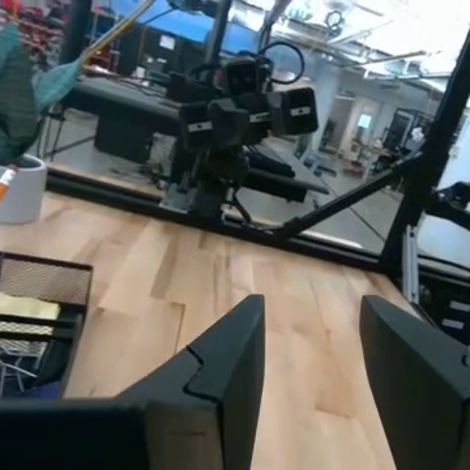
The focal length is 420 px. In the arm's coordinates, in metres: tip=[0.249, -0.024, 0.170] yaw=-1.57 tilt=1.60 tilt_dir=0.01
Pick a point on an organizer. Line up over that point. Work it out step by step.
Organizer: at (11, 313)
Where the gripper would land: below the image
Gap right in the image ≈ -0.193 m
Gap up in the image ≈ 0.228 m
Image right, in the arm's axes = (cos(yaw), sin(yaw)) = (cos(-1.57), sin(-1.57)) = (0.001, -1.000)
Image up, in the arm's axes = (-sin(yaw), cos(yaw)) = (1.000, 0.001)
Move = gap right · image right + gap up · image up = -0.193 · (0.001, -1.000) + 0.228 · (1.000, 0.001) = (0.228, 0.193) m
New position = tip + move = (0.249, -0.024) + (0.228, 0.193) = (0.477, 0.169) m
Distance to move = √(0.228² + 0.193²) = 0.299 m
Lined up to begin with (within 0.02 m)? 0.299 ≥ 0.02, so no
